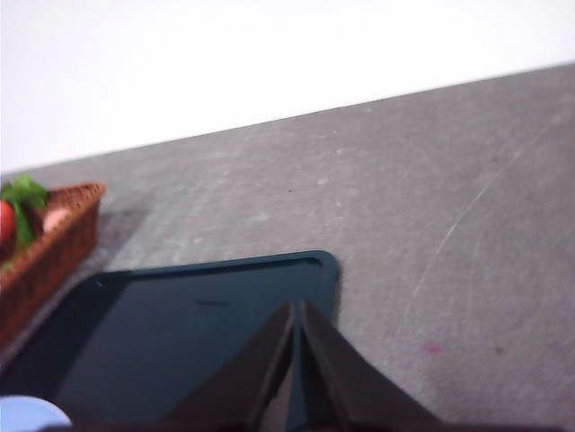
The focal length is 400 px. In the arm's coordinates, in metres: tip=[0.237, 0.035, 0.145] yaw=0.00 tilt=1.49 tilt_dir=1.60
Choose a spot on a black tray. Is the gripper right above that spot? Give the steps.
Black tray: pixel (180, 332)
Going straight down, the gripper lands: below the image
Offset right in the image: about -0.128 m
Offset up in the image: about 0.145 m
Image right, in the arm's axes = (cos(yaw), sin(yaw)) = (cos(0.00), sin(0.00)) = (1.000, 0.000)
Image up, in the arm's axes = (-sin(yaw), cos(yaw)) = (0.000, 1.000)
Move = offset right * image right + offset up * image up = -0.128 * (1.000, 0.000) + 0.145 * (0.000, 1.000) = (-0.128, 0.145) m
New position = tip + move = (0.237, 0.035) + (-0.128, 0.145) = (0.109, 0.180) m
Distance to move = sqrt((-0.128)^2 + 0.145^2) = 0.193 m
Lined up (within 0.02 m)? 0.193 >= 0.02, so no
